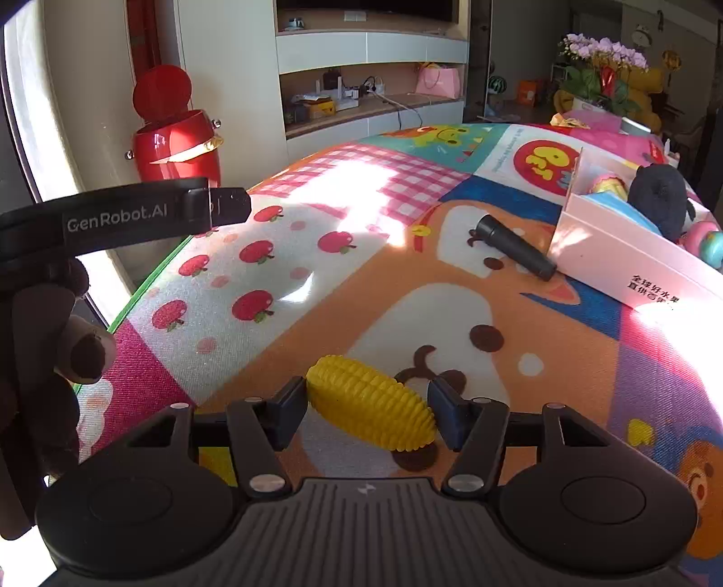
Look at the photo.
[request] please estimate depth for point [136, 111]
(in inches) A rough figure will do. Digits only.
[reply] 29
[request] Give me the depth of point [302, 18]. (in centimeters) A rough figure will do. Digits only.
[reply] 123
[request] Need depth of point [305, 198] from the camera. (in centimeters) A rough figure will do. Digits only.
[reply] 34
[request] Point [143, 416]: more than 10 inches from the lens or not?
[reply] no
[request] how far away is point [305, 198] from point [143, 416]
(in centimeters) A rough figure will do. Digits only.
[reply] 26
